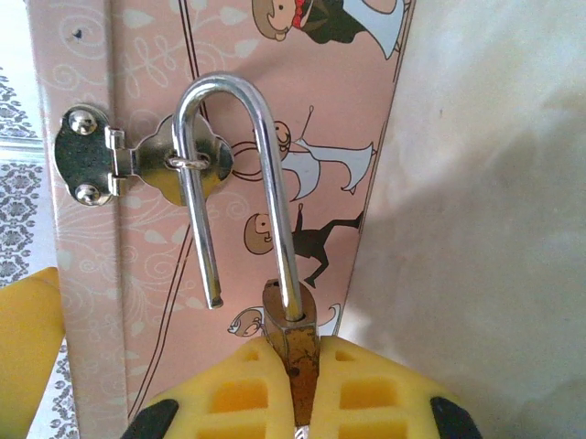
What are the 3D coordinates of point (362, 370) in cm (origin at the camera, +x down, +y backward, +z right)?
(3.0, -7.3, 1.4)

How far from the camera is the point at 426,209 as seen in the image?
0.283 ft

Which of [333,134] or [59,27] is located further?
[333,134]

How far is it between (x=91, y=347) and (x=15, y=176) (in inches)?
31.23

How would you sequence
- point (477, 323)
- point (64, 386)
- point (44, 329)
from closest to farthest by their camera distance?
point (477, 323) < point (44, 329) < point (64, 386)

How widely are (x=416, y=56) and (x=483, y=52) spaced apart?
0.079 feet

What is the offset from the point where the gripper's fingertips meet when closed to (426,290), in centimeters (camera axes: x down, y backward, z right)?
(-1.9, 0.8, 3.1)

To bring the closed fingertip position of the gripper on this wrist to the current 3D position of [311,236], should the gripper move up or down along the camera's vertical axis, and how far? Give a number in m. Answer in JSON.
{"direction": "up", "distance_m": 0.031}

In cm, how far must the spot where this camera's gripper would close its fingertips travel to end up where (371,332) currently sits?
2.8

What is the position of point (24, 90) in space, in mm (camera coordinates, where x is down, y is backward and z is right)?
(-226, -604, -456)

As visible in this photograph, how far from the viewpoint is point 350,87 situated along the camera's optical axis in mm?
104

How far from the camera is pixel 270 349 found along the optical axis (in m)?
0.084

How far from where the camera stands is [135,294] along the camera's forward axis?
10.8 centimetres

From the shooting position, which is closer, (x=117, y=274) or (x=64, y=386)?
(x=117, y=274)

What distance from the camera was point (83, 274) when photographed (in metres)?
0.102

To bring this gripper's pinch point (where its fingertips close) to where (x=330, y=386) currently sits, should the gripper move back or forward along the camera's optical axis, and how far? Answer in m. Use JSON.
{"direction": "back", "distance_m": 0.024}

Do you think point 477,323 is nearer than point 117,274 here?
Yes

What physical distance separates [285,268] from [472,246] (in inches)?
1.58

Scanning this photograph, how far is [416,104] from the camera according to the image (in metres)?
0.092

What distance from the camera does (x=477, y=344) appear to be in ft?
0.233

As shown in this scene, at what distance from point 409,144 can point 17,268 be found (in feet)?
2.597

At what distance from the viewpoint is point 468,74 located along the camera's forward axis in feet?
0.246

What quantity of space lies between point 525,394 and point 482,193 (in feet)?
0.122

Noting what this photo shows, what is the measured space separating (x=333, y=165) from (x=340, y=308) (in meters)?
0.050

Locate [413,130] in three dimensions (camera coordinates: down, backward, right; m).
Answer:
(-0.024, -0.092, 0.031)

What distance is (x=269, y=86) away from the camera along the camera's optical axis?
9.9 cm

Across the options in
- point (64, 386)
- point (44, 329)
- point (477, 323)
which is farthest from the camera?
point (64, 386)
